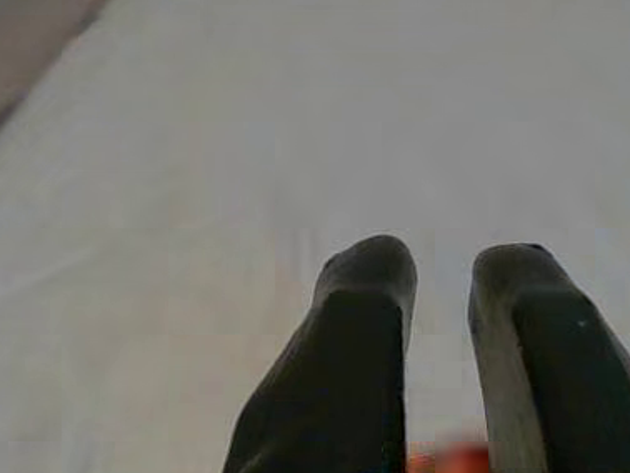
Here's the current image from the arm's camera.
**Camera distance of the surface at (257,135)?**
roughly 51.0 centimetres

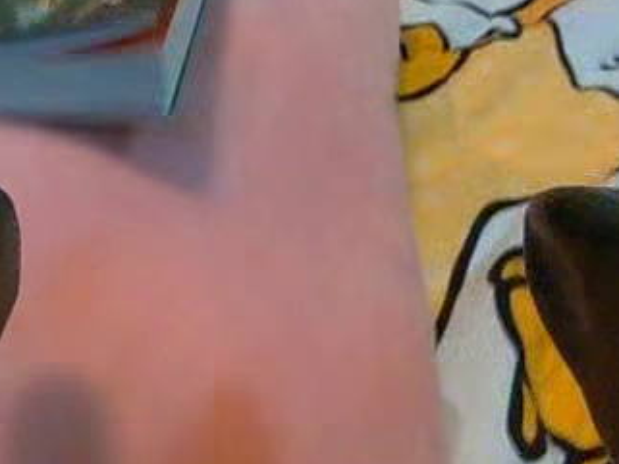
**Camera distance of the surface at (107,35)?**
roughly 14.7 centimetres

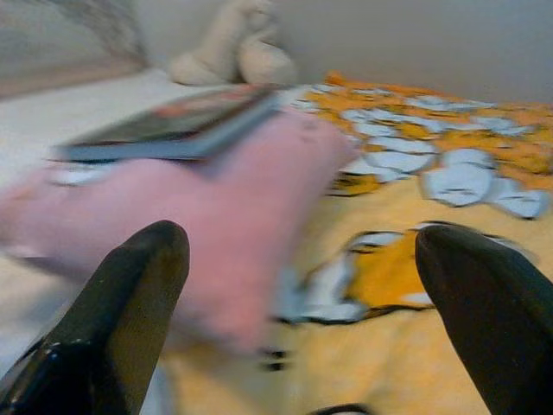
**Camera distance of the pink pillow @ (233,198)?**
roughly 24.8 centimetres

